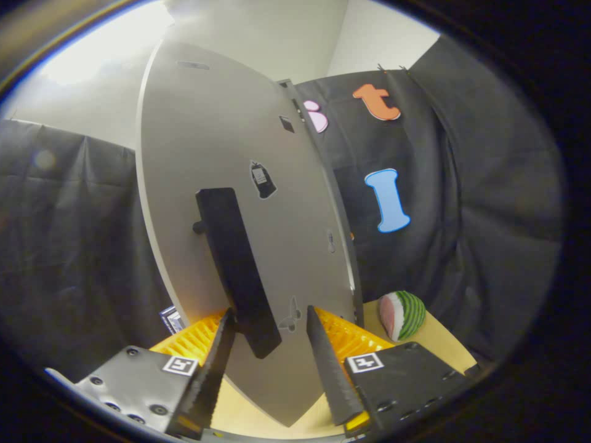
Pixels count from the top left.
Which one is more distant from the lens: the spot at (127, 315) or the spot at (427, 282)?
the spot at (427, 282)

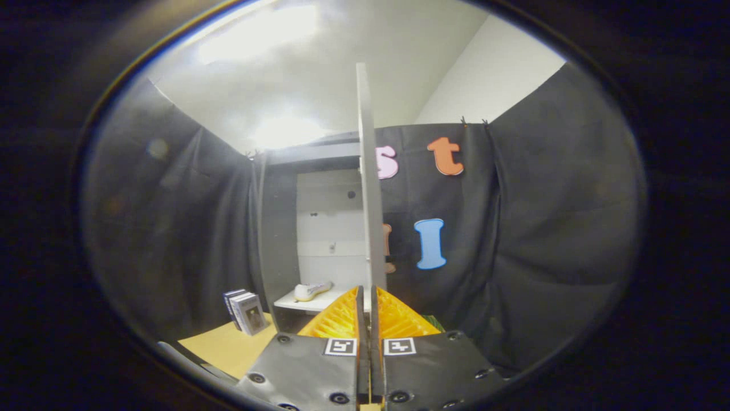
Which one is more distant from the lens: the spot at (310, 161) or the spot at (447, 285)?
the spot at (447, 285)

